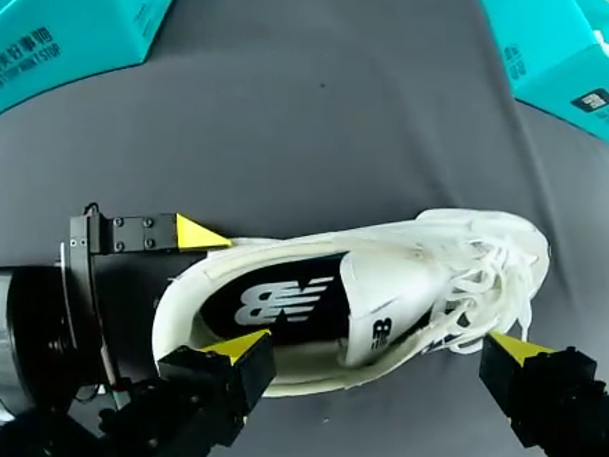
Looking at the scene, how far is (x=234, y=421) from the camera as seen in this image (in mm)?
74

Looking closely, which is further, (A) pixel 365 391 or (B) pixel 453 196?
(B) pixel 453 196

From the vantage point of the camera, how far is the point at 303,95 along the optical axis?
0.735 ft

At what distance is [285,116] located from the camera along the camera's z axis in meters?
0.22

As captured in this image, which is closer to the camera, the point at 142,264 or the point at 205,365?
the point at 205,365

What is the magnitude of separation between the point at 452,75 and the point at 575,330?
367 mm

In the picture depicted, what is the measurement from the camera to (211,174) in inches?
8.26

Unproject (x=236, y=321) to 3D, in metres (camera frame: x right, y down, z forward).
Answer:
(-0.042, 0.053, 0.164)

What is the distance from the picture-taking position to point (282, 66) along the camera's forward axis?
225 mm

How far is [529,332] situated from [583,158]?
283mm

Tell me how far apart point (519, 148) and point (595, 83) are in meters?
0.14

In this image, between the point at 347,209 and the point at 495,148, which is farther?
the point at 495,148

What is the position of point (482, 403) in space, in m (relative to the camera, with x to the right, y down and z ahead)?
(0.170, 0.185, 0.216)

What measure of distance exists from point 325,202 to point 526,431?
7.54 inches

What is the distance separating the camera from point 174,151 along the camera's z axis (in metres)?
0.21

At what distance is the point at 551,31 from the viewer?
0.550 feet

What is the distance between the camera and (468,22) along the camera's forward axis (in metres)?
0.26

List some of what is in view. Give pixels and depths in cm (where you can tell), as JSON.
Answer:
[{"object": "loose laces", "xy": [470, 286]}, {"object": "dark insole", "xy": [268, 297], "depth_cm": 16.4}]
